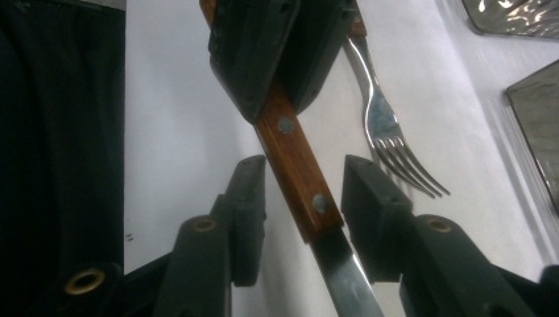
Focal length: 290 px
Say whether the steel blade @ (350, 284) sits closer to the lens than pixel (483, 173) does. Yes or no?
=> Yes.
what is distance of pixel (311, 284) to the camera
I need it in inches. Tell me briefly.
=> Relative to the camera, pixel (311, 284) sits at a depth of 4.9 inches.
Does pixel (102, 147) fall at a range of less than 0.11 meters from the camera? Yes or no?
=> No.
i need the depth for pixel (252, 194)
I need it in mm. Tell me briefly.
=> The depth of pixel (252, 194) is 72 millimeters.
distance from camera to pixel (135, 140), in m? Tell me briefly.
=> Pixel (135, 140) sits 0.124 meters from the camera.
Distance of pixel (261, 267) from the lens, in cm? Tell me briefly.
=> Pixel (261, 267) sits 12.2 centimeters from the camera.
